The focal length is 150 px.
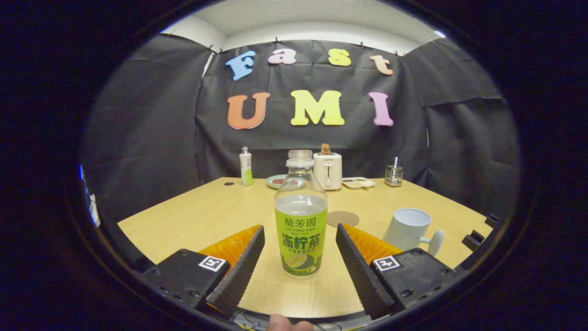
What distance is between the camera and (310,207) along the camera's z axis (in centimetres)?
13.1

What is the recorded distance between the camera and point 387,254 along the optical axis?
0.246ft

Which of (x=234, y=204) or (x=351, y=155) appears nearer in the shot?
(x=234, y=204)

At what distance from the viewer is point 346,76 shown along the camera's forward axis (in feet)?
2.754

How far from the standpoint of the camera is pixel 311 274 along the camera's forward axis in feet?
0.483

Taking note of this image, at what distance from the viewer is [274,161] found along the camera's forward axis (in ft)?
3.023

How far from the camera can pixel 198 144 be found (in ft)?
2.825

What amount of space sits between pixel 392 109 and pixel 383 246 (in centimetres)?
111.3

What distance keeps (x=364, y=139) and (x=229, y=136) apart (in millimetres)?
893

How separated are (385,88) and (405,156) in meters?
0.616

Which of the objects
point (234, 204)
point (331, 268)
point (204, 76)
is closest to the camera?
point (331, 268)

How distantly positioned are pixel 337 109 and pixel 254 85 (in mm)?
637

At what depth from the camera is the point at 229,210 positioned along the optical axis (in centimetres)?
40.0

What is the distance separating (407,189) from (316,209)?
25.17 inches

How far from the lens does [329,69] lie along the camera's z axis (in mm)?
842

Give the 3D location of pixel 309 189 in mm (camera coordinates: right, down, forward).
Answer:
(10, 23, 139)

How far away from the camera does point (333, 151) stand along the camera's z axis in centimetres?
89.2

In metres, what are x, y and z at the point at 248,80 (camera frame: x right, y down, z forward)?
(-0.379, -0.761, 0.878)

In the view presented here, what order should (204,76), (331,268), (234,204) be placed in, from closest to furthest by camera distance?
1. (331,268)
2. (234,204)
3. (204,76)

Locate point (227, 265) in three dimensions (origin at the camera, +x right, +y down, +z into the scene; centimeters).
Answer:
(-4.5, 7.1, 6.5)

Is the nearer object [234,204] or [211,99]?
[234,204]

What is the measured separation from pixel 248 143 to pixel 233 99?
1.343 ft
